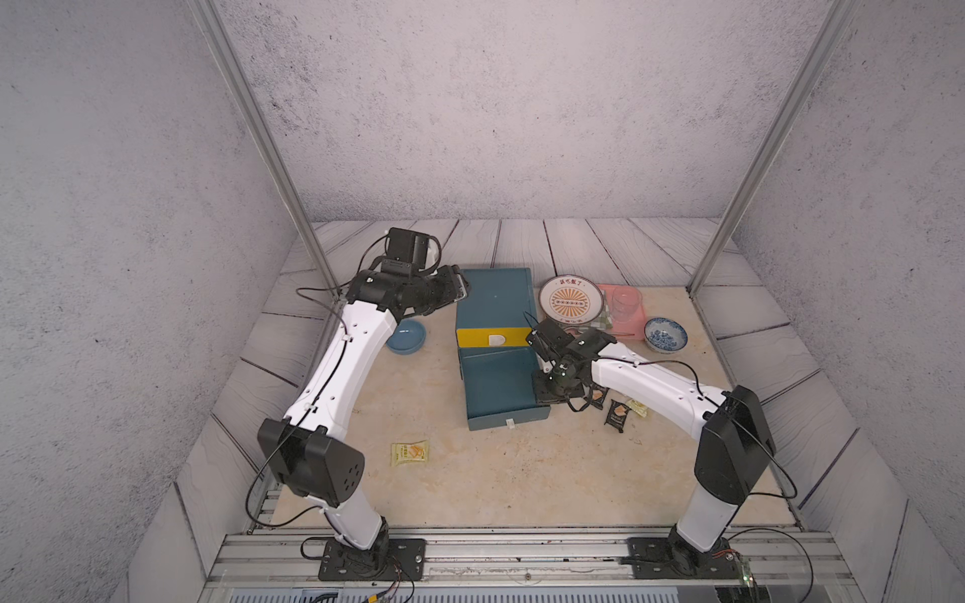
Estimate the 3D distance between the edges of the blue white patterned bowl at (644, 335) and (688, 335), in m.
0.12
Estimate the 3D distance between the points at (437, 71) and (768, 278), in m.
0.92
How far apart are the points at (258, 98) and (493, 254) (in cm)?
67.9
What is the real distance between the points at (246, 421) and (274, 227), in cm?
46.9
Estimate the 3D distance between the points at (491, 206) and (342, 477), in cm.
79.4
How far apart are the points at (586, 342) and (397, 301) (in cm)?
30.6
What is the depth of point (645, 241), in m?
1.15
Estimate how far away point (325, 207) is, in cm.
104.5
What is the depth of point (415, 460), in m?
0.87
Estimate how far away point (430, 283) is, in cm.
66.2
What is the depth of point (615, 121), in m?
0.88
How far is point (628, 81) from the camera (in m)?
0.82
